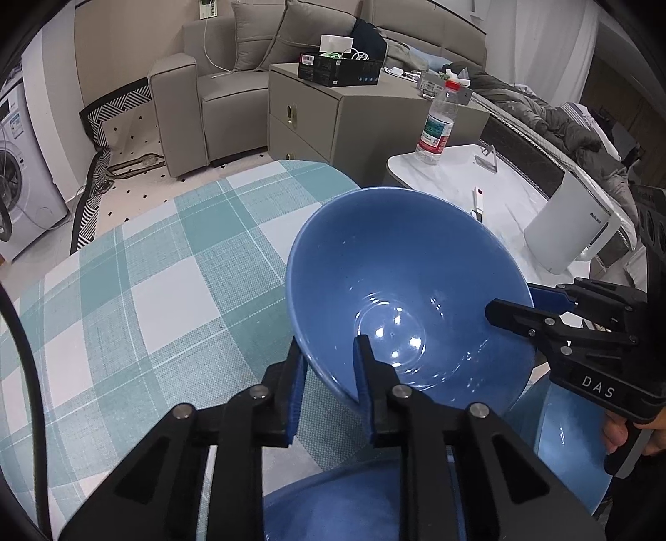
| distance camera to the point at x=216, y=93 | 74.7 centimeters. |
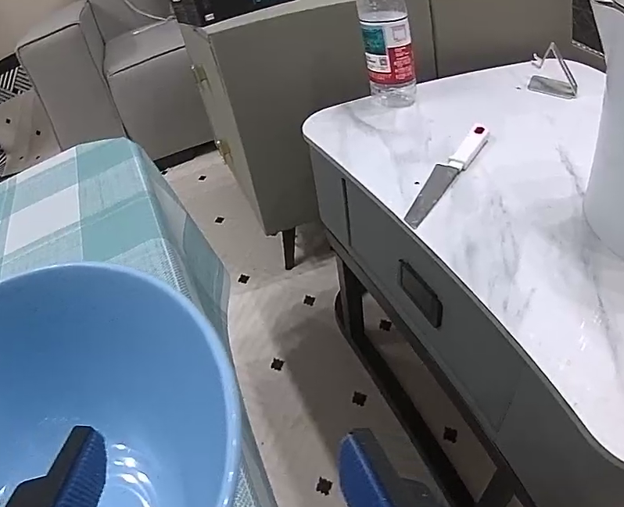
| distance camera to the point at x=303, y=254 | 97.9 centimeters. |
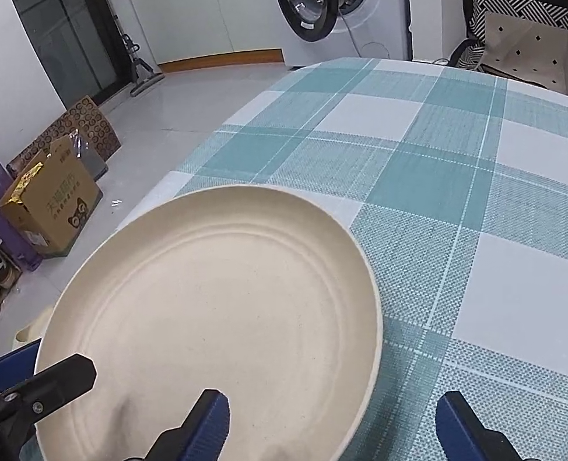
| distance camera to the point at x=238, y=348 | 16.7 centimeters. |
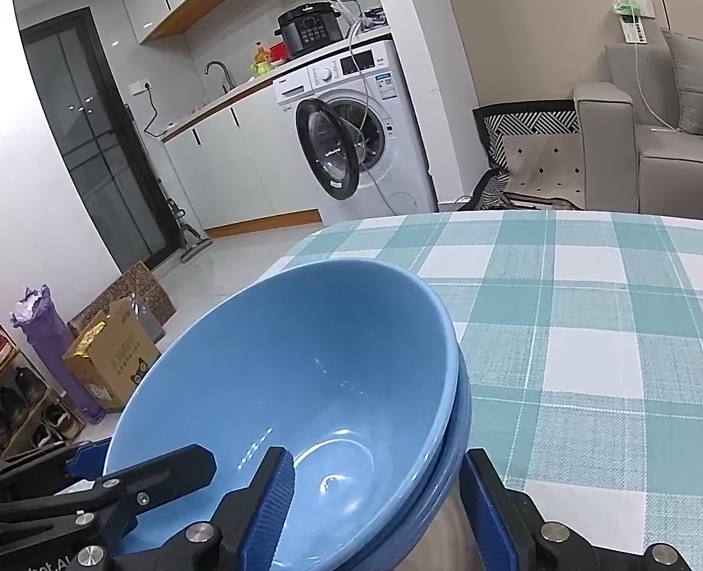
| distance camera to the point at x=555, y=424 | 21.3 centimeters. |
